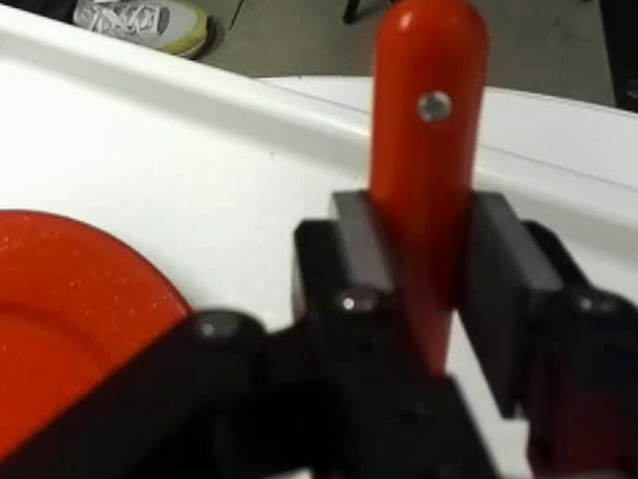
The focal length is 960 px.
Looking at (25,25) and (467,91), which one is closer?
(467,91)

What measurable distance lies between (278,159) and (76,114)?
0.104m

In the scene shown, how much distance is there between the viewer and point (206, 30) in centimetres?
136.3

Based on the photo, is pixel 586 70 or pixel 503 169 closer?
pixel 503 169

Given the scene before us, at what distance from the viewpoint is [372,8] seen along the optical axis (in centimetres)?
136.4

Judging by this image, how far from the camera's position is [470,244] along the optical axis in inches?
6.31

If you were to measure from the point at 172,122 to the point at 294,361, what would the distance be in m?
0.292

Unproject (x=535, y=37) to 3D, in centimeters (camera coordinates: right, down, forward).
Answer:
(28.3, -26.7, 127.7)

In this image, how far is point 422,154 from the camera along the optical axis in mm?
155

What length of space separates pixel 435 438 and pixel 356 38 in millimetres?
1299

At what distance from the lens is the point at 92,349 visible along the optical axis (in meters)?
0.363

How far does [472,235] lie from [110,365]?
0.228 metres

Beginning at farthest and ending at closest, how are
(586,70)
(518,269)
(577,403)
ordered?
(586,70) > (518,269) > (577,403)

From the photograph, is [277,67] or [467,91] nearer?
[467,91]

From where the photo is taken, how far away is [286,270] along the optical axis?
36.3 cm

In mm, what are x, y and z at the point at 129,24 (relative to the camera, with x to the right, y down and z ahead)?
(-267, -302, 1312)

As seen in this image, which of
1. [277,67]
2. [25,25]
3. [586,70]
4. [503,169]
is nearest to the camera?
[503,169]

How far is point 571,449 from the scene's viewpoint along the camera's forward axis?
12.4 centimetres

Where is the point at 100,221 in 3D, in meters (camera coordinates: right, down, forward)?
(-0.092, -0.008, 0.397)

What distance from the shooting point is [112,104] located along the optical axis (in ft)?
1.365

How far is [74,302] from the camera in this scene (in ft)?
1.193

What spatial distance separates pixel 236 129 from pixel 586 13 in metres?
0.988

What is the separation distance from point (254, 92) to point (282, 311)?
0.275 feet
